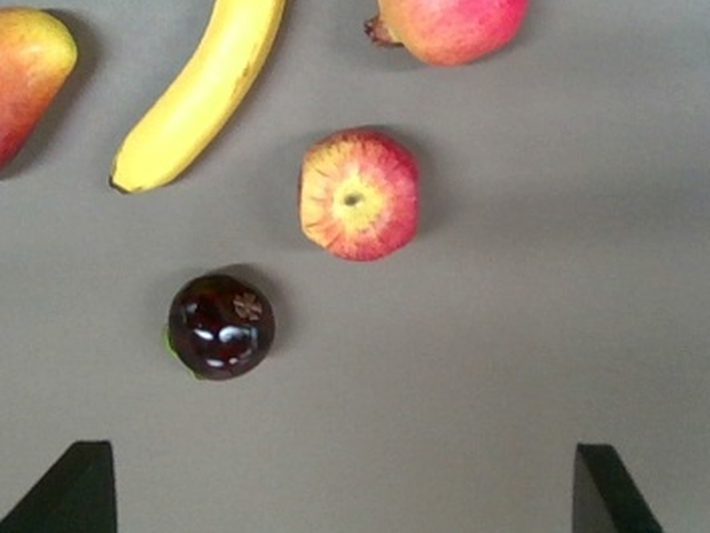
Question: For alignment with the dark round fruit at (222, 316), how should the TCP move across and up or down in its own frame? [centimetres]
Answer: 8.4 cm left, then 3.1 cm down.

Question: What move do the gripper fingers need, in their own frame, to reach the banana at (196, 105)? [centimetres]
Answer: 9.5 cm left, then 8.5 cm up, then 26.2 cm forward.

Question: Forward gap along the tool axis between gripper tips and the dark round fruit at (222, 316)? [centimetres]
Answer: Approximately 26.3 cm.

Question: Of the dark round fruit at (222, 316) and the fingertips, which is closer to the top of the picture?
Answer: The dark round fruit at (222, 316).

